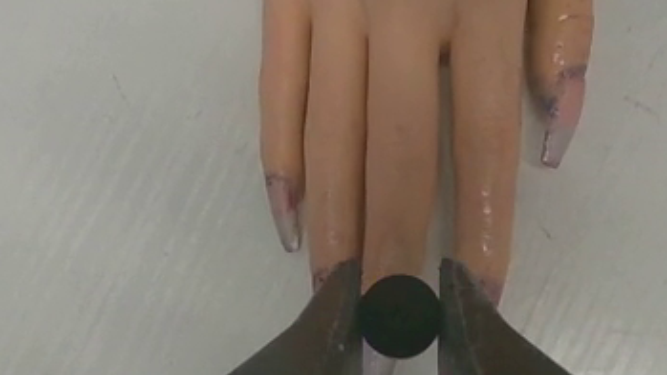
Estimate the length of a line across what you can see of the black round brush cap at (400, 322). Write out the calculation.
True size: about 1.4 cm
Edges: (400, 276), (400, 358)
Size in the image = 358 - 276 = 82 px
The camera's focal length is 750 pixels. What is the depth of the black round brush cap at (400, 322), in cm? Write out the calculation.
Distance = focal length * true size / size in the image = 750 * 1.4 / 82 = 12.8 cm
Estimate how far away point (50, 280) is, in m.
0.198
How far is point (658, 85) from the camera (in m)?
0.203
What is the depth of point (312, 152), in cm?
18.7
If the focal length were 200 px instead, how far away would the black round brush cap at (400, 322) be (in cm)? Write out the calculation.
Distance = focal length * true size / size in the image = 200 * 1.4 / 82 = 3.4 cm
